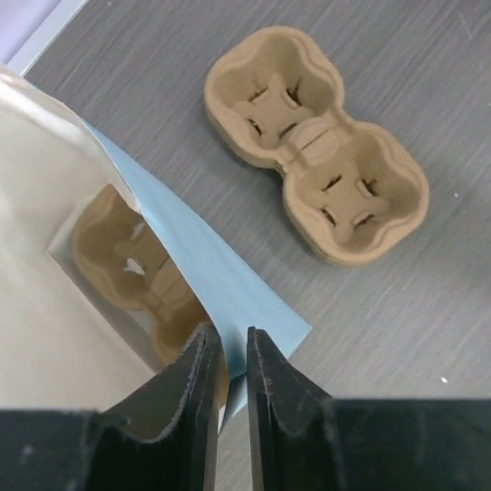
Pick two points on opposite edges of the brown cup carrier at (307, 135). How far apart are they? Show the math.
Actual size ≈ 21.3 cm
Edges: (235, 47), (395, 243)
Apparent size = √((395 - 235)² + (243 - 47)²) = 253 px
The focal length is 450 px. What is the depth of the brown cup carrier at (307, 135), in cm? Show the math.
Distance from the camera = focal length × actual size / apparent size = 450 × 21.3 / 253 = 37.9 cm
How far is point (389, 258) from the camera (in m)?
0.43
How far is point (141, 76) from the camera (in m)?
0.45
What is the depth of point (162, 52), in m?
0.45
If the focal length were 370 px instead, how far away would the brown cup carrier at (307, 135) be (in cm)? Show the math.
Distance from the camera = focal length × actual size / apparent size = 370 × 21.3 / 253 = 31.2 cm
